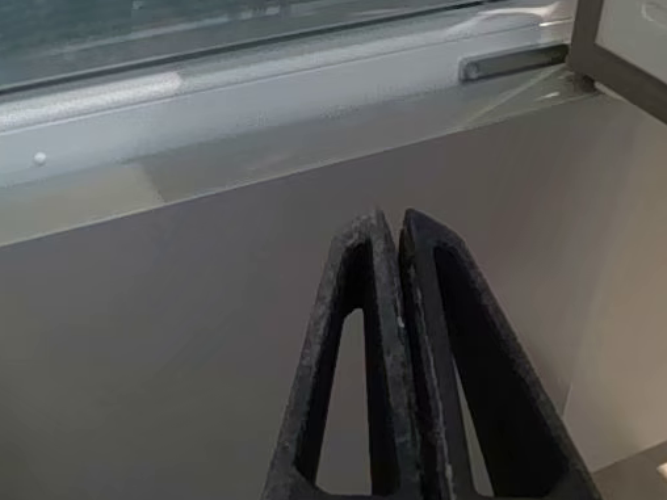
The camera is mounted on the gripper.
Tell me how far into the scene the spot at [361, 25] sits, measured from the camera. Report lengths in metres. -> 0.641 meters
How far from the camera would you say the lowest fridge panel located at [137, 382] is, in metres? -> 0.625 meters
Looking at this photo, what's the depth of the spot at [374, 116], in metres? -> 0.638 meters
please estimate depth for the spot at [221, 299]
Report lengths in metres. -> 0.615 meters
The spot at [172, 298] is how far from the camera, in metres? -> 0.596 meters
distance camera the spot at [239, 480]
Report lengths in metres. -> 0.740 meters
